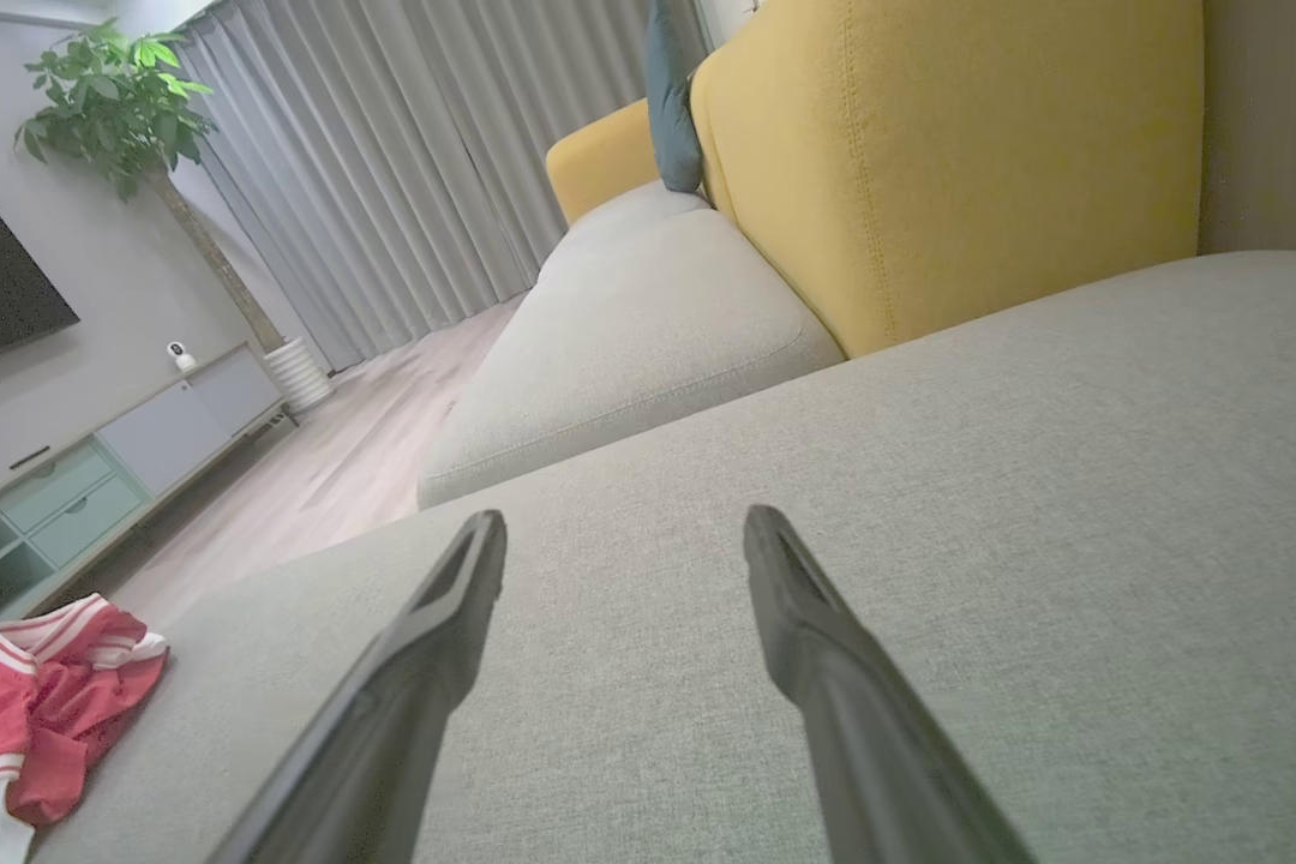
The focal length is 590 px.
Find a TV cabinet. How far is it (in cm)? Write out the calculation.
Location: (52, 492)
Edges: (4, 486), (77, 576)
Apparent size = √((77 - 4)² + (576 - 486)²) = 116 px
Actual size ≈ 36.1 cm
Distance = focal length × actual size / apparent size = 590 × 36.1 / 116 = 183.6 cm
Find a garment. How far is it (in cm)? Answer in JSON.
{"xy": [16, 720], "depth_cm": 38.6}
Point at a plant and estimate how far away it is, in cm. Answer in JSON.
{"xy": [112, 96], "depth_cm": 257.3}
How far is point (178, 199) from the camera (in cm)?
300.1
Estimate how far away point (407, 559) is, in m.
0.48
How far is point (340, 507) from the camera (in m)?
1.85
